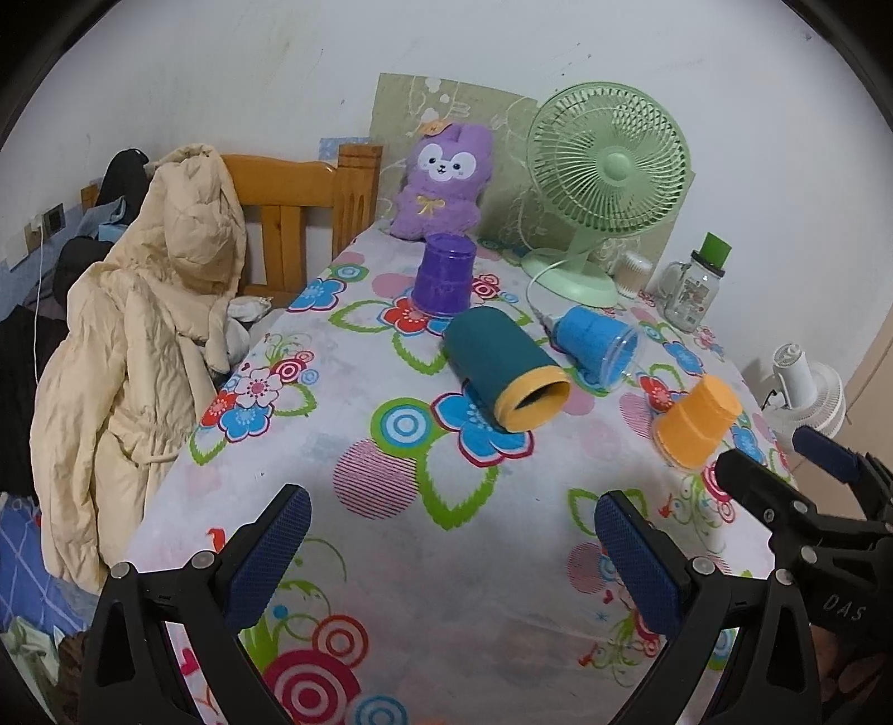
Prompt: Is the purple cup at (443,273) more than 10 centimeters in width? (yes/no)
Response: no

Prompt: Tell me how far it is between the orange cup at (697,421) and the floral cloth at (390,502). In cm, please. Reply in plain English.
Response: I'd say 26.4 centimeters.

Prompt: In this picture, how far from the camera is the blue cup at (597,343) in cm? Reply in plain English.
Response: That's 31.1 centimeters.

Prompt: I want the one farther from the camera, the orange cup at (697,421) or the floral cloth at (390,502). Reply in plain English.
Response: The orange cup is farther.

